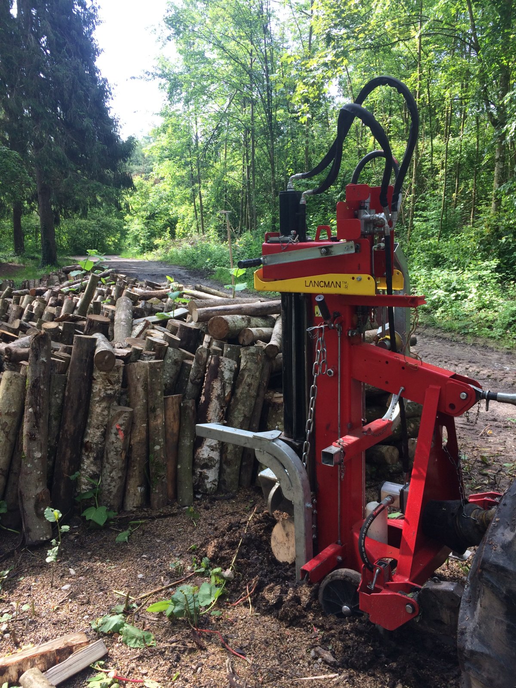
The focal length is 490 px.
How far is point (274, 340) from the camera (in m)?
4.590
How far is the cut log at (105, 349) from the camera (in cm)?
403.1
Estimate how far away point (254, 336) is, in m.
4.828
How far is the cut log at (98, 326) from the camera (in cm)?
566.8
